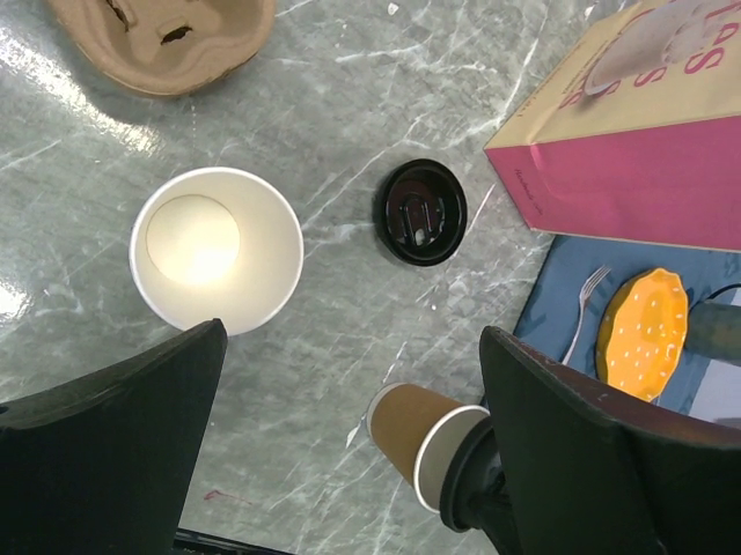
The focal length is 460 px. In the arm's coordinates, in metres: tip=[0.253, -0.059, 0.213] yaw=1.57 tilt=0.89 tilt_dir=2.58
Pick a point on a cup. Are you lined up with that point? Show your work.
Cup: pixel (217, 242)
Spot straight below the gripper: (205, 266)
Gap right in the image ≈ 0.009 m
Gap up in the image ≈ 0.017 m
Image right, in the arm's axes = (cos(yaw), sin(yaw)) = (cos(1.57), sin(1.57)) = (0.001, 1.000)
Image up, in the arm's axes = (-sin(yaw), cos(yaw)) = (-1.000, 0.001)
Move = gap right · image right + gap up · image up = 0.009 · (0.001, 1.000) + 0.017 · (-1.000, 0.001) = (-0.017, 0.009) m
Target = tip + move = (0.253, -0.059) + (-0.017, 0.009) = (0.236, -0.050) m
Length of the move = √((-0.017)² + 0.009²) = 0.019 m
Lined up (within 0.02 m)? 0.019 < 0.02, so yes
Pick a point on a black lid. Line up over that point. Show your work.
Black lid: pixel (420, 202)
Spot straight below the gripper: (205, 266)
Gap right in the image ≈ 0.182 m
Gap up in the image ≈ 0.046 m
Image right, in the arm's axes = (cos(yaw), sin(yaw)) = (cos(1.57), sin(1.57)) = (0.001, 1.000)
Image up, in the arm's axes = (-sin(yaw), cos(yaw)) = (-1.000, 0.001)
Move = gap right · image right + gap up · image up = 0.182 · (0.001, 1.000) + 0.046 · (-1.000, 0.001) = (-0.046, 0.182) m
Target = tip + move = (0.253, -0.059) + (-0.046, 0.182) = (0.207, 0.123) m
Length of the move = √((-0.046)² + 0.182²) = 0.188 m
Lined up before moving (within 0.02 m)? 0.188 ≥ 0.02, so no
